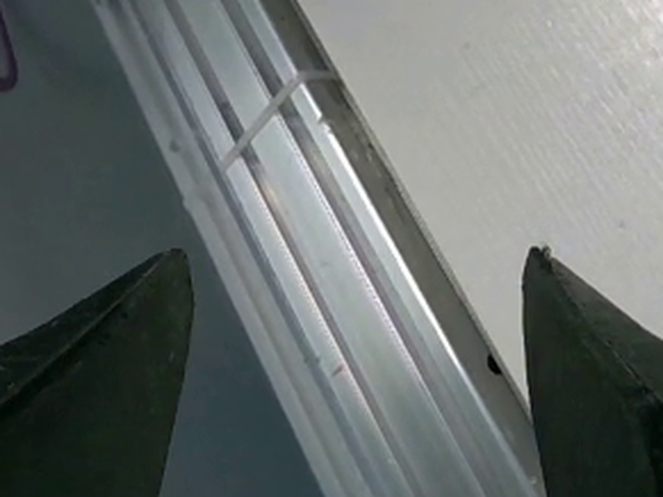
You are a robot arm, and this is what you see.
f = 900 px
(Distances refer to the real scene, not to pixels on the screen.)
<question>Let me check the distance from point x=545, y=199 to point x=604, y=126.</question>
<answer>0.030 m</answer>
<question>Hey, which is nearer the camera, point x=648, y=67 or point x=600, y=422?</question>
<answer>point x=600, y=422</answer>
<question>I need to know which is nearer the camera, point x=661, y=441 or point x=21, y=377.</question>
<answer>point x=661, y=441</answer>
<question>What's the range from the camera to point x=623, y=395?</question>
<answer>0.086 m</answer>
